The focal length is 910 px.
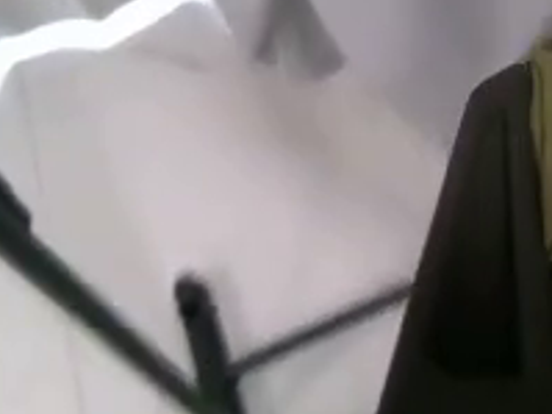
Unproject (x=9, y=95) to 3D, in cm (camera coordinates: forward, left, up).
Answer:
(132.6, 35.6, 15.6)

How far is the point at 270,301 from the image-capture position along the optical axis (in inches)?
41.02

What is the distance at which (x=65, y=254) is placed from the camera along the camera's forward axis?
1155 mm

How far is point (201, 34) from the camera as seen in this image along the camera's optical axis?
4.241 feet

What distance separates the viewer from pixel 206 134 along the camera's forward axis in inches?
47.02

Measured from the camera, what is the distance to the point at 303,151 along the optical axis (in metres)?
1.138

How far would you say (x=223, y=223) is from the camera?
43.87 inches

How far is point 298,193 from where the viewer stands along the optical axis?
110.8 cm

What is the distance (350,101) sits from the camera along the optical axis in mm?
1154

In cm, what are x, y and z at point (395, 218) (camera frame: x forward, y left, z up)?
(105.1, -14.3, -1.3)

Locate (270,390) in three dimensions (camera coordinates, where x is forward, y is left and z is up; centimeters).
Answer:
(98.2, -0.1, -19.1)

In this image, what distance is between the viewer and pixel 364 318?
99.2 centimetres
